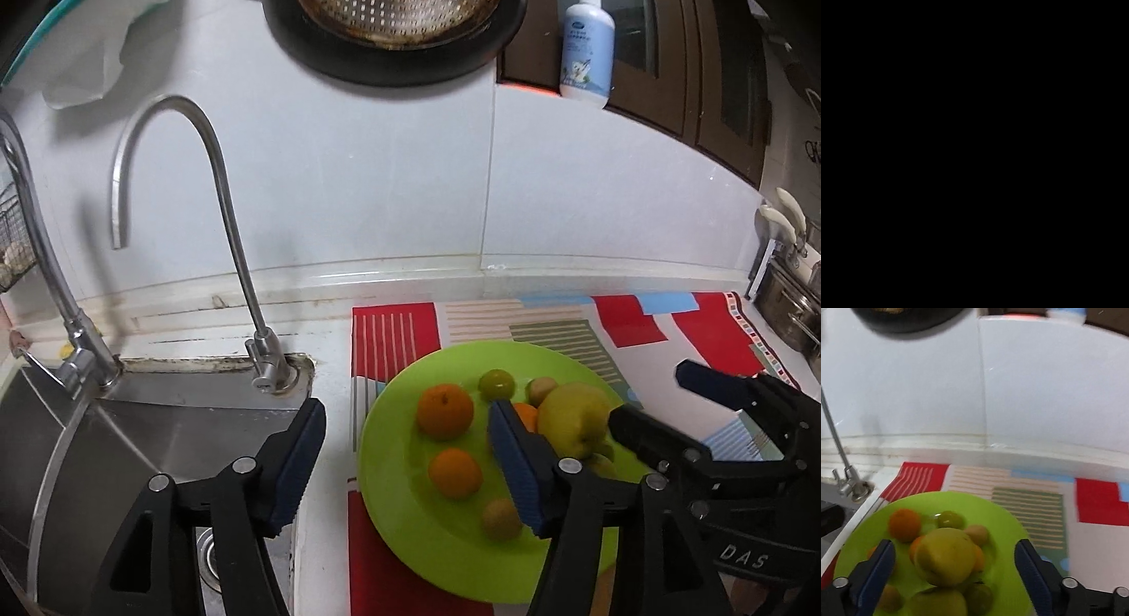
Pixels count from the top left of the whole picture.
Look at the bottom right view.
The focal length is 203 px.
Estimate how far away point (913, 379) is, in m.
0.289
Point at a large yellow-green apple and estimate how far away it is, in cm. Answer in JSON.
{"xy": [945, 556], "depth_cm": 14.0}
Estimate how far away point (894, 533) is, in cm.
22.8
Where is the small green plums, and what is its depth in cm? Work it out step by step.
Location: (950, 520)
Edge pixels: (937, 518), (963, 520)
Apparent size = sqrt((963 - 937)**2 + (520 - 518)**2) = 26 px
Physical size ~ 3.3 cm
Depth = focal length * physical size / apparent size = 203 * 3.3 / 26 = 25.8 cm
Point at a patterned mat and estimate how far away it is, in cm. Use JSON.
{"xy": [1107, 510], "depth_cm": 23.7}
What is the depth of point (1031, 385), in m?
0.246
